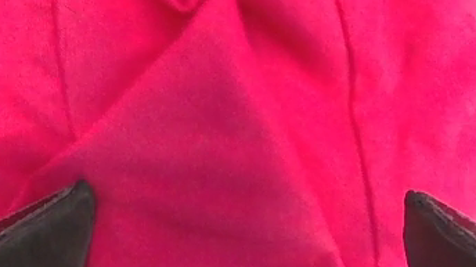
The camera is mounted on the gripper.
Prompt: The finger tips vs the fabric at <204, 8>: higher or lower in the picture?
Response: Lower.

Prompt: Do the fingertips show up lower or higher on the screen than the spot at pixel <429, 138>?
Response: Lower.

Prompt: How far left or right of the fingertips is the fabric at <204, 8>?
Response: 1.2 centimeters left.

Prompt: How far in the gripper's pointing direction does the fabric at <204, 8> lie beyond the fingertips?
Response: 3.7 centimeters.

